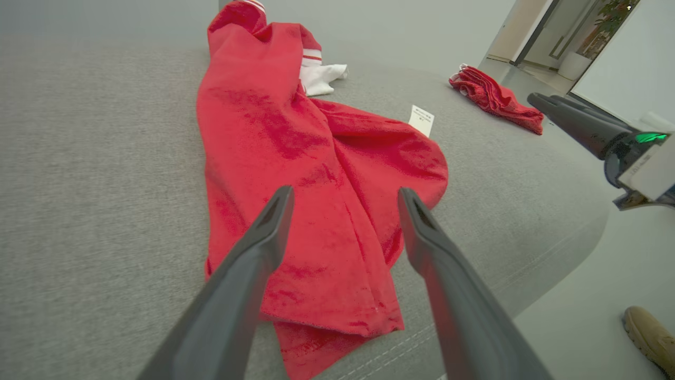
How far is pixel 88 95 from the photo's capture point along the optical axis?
0.215m

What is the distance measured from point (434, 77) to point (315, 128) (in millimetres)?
474

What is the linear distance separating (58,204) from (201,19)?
629mm

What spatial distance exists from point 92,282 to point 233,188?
8.6 cm

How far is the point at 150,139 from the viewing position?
199 mm

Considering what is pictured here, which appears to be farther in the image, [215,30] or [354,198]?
[215,30]

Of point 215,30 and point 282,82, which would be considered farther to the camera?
point 215,30

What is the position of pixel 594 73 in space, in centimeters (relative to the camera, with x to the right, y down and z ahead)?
(278.5, -117.4, 263.8)

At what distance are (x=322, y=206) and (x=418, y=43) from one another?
923 mm

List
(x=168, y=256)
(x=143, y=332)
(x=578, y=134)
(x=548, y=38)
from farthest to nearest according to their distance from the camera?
(x=548, y=38) > (x=578, y=134) > (x=168, y=256) > (x=143, y=332)

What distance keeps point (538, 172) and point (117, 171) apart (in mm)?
492

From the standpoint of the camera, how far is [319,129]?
219 mm

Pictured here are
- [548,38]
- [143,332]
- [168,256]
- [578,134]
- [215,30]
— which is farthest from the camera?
[548,38]

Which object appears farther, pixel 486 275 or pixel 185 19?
pixel 185 19

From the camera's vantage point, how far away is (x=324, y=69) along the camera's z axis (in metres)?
0.327

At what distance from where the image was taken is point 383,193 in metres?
0.201

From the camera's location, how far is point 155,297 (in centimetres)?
13.4

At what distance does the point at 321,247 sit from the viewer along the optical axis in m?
0.164

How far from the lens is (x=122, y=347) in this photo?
11.8 centimetres

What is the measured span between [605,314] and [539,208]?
55.3 centimetres

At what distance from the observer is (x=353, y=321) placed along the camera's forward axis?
14.3 centimetres

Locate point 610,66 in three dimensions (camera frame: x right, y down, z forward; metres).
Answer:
(2.807, -1.183, 2.473)

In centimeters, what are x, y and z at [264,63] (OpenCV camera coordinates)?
(-6.3, -10.4, 22.4)
